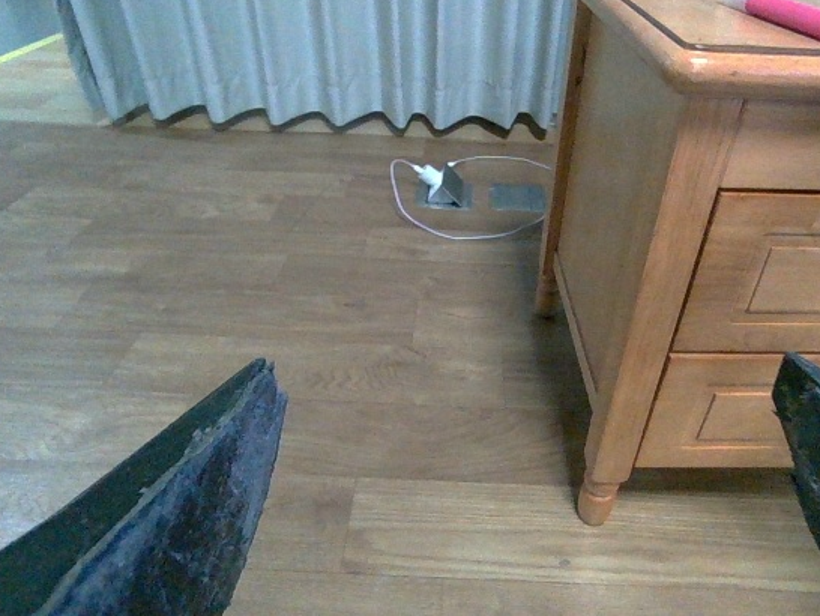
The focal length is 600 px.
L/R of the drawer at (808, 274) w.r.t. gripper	right
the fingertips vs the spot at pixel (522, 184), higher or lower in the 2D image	lower
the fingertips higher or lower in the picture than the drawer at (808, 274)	lower
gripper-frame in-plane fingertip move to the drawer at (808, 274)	253 mm right, 161 mm down
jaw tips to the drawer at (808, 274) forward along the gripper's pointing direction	307 mm
